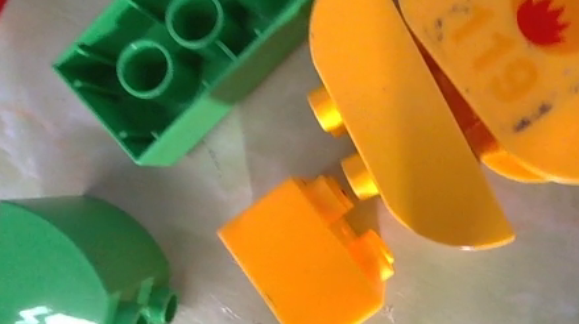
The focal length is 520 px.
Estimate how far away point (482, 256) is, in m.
0.13
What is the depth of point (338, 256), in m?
0.11
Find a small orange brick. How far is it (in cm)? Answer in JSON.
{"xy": [309, 264], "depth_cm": 11.0}
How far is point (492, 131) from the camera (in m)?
0.10
